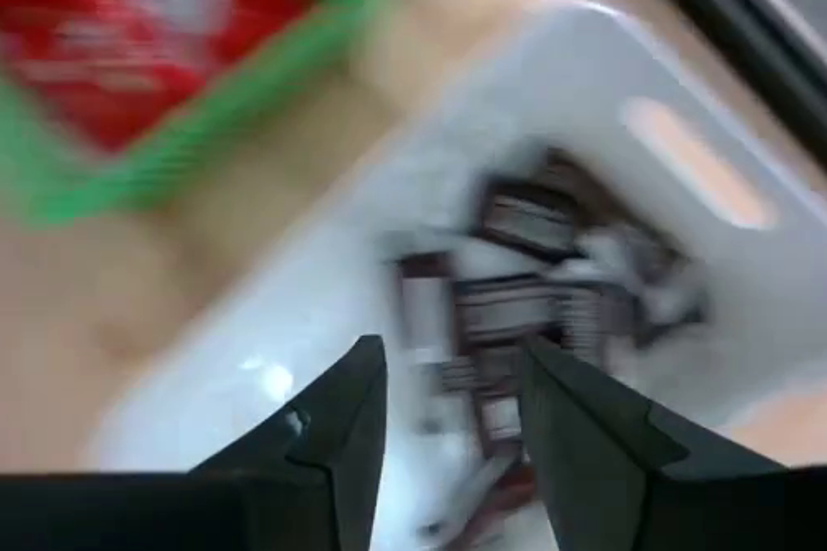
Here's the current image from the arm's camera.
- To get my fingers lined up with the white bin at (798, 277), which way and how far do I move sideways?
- Right by 10.9 centimetres.
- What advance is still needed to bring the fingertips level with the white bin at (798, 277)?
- Approx. 5.9 centimetres.
